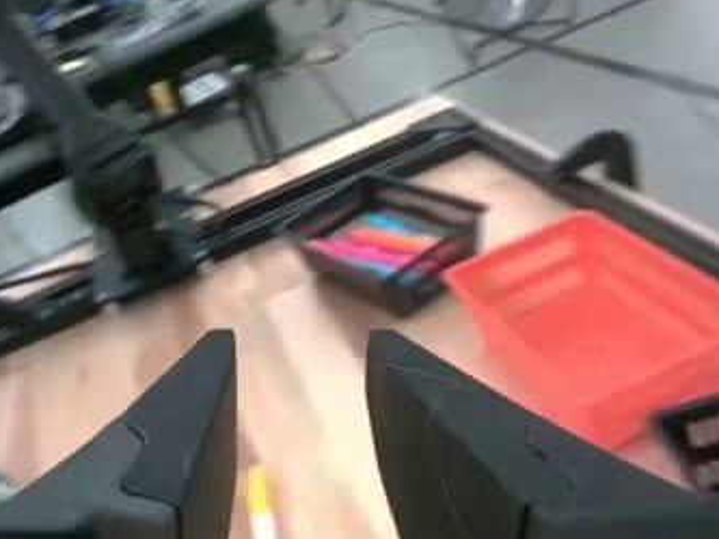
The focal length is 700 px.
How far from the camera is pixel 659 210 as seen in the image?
0.566 metres

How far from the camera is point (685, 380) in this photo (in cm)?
39.4

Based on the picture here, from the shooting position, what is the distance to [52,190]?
1025 millimetres

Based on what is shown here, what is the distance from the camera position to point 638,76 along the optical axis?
2.741m

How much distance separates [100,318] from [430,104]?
18.27 inches

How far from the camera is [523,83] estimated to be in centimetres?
297.1

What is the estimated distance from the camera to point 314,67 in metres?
3.853

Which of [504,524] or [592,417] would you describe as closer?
[504,524]

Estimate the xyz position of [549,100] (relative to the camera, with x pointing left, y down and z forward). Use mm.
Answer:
(-700, -645, 2777)

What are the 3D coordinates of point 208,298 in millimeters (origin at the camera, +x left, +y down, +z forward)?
(145, 28, 658)

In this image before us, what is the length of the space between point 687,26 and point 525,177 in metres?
2.678

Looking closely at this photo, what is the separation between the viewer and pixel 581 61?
2.991 meters

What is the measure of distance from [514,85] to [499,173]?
2413 millimetres

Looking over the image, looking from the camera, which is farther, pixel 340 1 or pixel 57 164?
pixel 340 1

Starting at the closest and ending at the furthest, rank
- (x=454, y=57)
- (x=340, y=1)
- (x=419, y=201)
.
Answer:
(x=419, y=201)
(x=454, y=57)
(x=340, y=1)

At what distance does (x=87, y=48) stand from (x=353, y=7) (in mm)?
3399

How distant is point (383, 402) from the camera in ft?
0.320

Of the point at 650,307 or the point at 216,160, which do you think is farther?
the point at 216,160

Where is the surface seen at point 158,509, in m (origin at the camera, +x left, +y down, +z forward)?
(0.016, 0.019, 0.056)

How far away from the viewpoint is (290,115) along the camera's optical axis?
3393mm

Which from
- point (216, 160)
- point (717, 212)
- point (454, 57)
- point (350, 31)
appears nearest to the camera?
point (717, 212)

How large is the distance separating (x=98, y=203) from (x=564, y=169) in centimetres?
42.2

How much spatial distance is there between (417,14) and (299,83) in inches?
31.78
